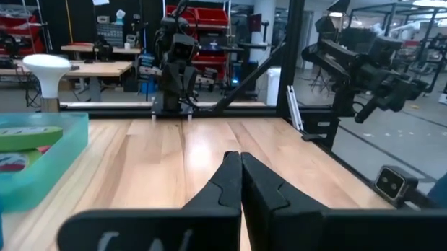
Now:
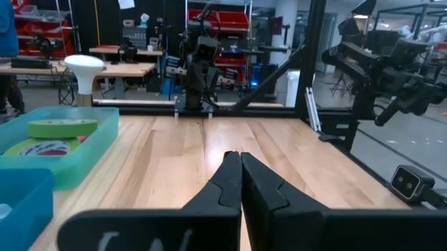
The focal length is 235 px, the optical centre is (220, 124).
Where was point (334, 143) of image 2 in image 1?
[317, 142]
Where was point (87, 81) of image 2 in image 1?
[51, 83]
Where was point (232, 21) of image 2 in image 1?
[211, 18]
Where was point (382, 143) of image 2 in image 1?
[360, 137]
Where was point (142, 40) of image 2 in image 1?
[119, 38]
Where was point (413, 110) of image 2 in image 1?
[391, 107]
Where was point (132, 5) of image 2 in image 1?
[106, 1]
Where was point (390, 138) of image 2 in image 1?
[366, 132]
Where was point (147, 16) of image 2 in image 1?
[123, 13]
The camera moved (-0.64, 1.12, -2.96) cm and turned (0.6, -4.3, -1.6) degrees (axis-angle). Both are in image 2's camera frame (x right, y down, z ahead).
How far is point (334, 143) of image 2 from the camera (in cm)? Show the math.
In image 1: (317, 142)
Lens distortion: small
Without the rotation = (317, 142) rotated by (-0.6, 4.3, 1.6) degrees = (338, 148)
Disparity in y = 148 − 143 = 5 px, too small to triangulate
Estimated depth ≈ 61.2 cm
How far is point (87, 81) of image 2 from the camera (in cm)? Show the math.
In image 1: (51, 83)
Lens distortion: small
Without the rotation = (51, 83) rotated by (-0.6, 4.3, 1.6) degrees = (78, 83)
Disparity in x = 78 − 87 = -9 px, too small to triangulate
Estimated depth ≈ 62.5 cm
